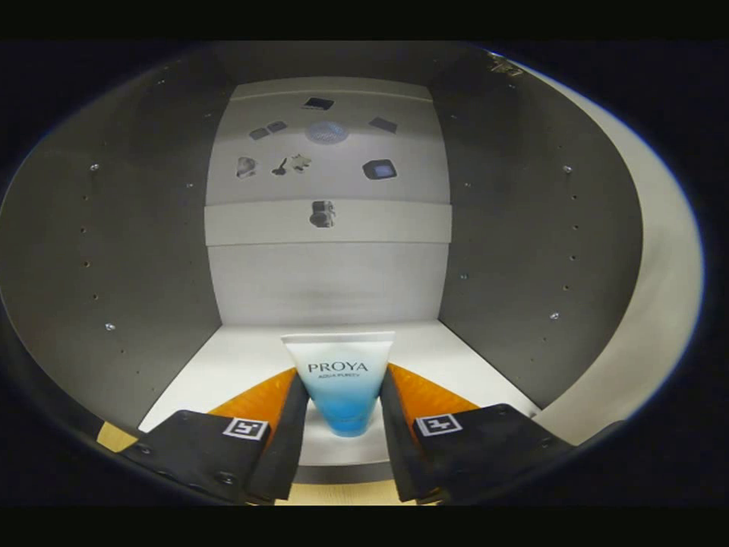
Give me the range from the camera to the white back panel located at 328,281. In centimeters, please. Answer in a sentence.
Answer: The white back panel located at 328,281 sits about 36.5 cm away.
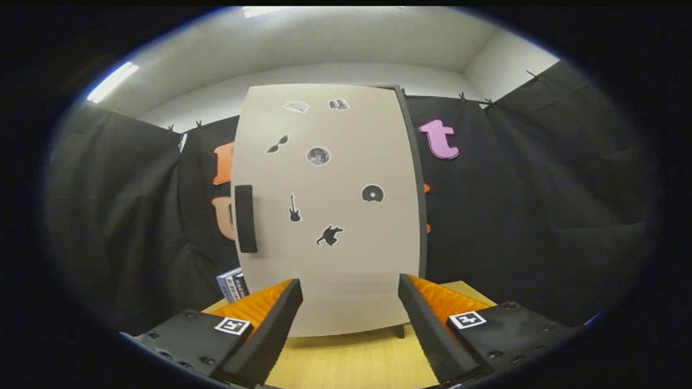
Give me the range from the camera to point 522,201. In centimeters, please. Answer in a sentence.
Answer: Point 522,201 sits about 84.9 cm away.
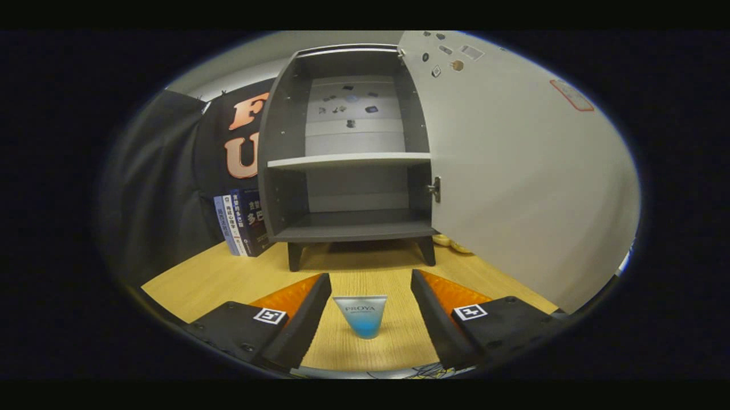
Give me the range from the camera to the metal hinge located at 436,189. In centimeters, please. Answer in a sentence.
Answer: The metal hinge located at 436,189 sits about 39.4 cm away.
